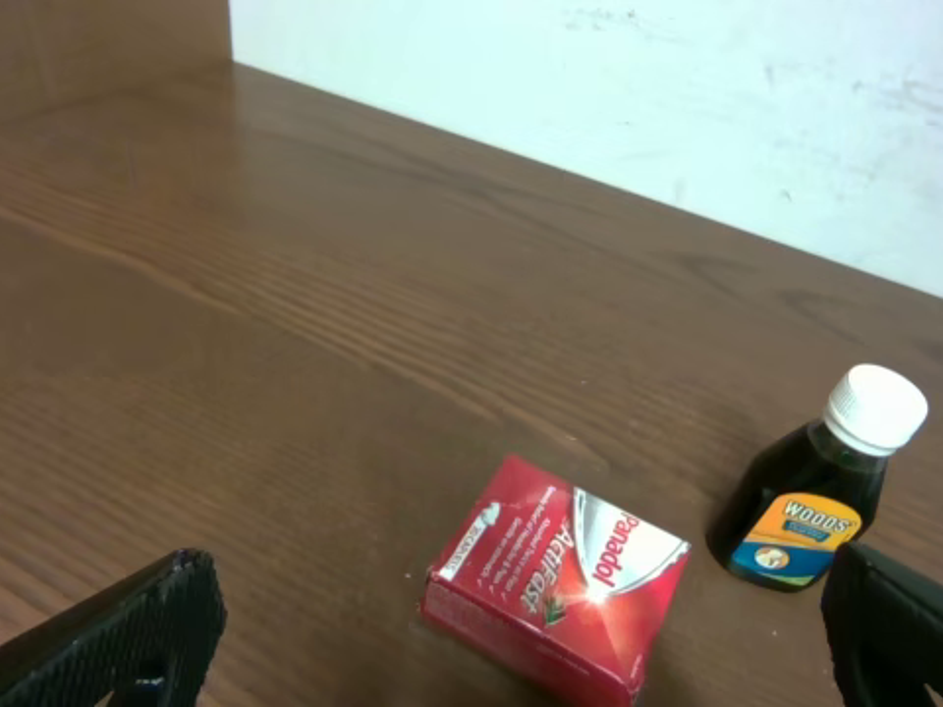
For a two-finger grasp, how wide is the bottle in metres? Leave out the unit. 0.047
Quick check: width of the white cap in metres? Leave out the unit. 0.031
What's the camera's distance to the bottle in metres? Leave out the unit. 0.259
